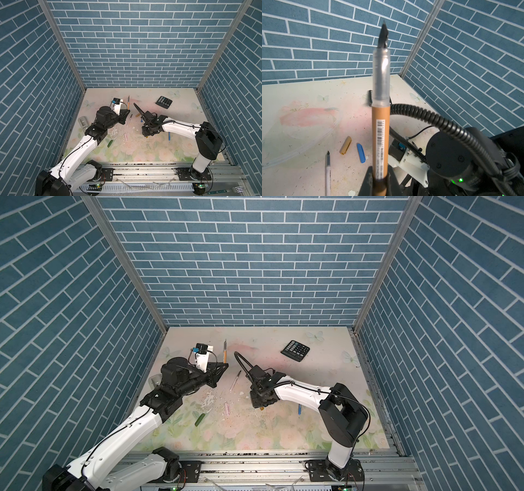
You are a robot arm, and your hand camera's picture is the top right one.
(1) Distance from camera to the blue cap near (361, 152): does it exceed 10 cm?
Solution: yes
(2) Distance from camera to the brown pen near (380, 128): does it exceed 16 cm?
Solution: no
(3) Distance from camera to point (280, 83): does it exceed 92 cm?
Solution: no
(4) Distance from camera to the tan cap near (345, 145): does it exceed 10 cm?
Solution: yes
(5) Distance from camera to point (403, 16): does it exceed 120 cm?
Solution: no
(6) Distance from camera to point (510, 96): does it exceed 30 cm?
Solution: yes
(7) In this picture, how far from the camera is point (384, 187)?
Solution: 7.5 cm
